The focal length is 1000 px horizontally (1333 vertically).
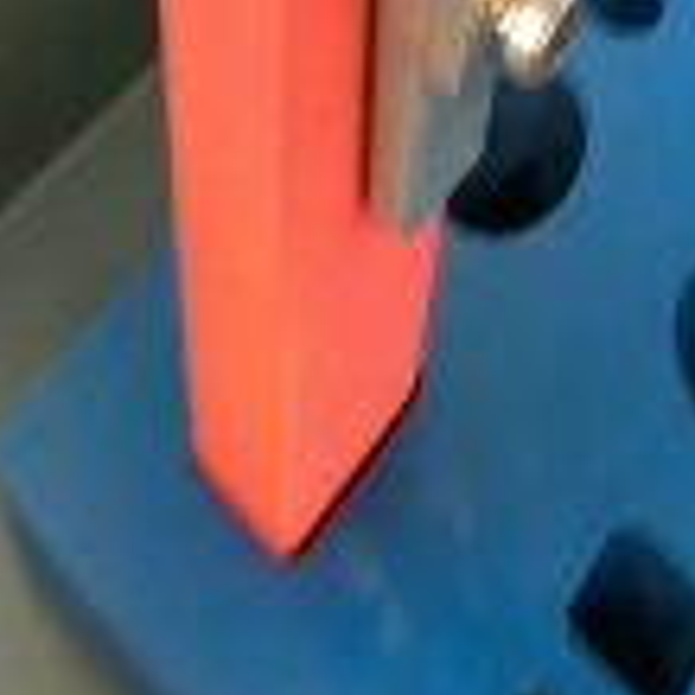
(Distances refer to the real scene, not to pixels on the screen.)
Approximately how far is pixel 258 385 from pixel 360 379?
22 millimetres

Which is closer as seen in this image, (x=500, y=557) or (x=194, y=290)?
(x=194, y=290)

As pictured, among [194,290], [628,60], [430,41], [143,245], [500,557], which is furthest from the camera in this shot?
[143,245]

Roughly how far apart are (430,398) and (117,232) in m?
0.113

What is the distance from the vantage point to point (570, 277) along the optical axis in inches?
8.69

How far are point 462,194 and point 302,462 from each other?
0.379 feet

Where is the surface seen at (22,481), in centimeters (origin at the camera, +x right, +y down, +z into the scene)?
(-6.4, 2.0, 19.2)

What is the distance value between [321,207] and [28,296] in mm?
161

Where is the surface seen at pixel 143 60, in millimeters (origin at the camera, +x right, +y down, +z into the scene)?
(-63, -67, 303)

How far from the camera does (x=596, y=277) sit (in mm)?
221

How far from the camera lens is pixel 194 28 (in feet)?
0.383

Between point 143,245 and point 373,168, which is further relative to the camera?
point 143,245

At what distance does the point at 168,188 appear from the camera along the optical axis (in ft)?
0.933

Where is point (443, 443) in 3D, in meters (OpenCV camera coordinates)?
(0.019, 0.014, 0.202)

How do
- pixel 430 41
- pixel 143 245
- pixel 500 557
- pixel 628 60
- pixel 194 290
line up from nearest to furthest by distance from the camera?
1. pixel 430 41
2. pixel 194 290
3. pixel 500 557
4. pixel 628 60
5. pixel 143 245

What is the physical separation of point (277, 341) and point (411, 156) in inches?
1.21

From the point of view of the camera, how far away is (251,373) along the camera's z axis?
152 mm

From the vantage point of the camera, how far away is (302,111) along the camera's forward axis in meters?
0.115

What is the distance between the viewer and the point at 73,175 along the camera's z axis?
0.930 ft

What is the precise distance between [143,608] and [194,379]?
3.8cm

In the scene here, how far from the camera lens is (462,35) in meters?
0.111

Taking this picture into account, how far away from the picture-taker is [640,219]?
0.228m

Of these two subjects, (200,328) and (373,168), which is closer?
(373,168)
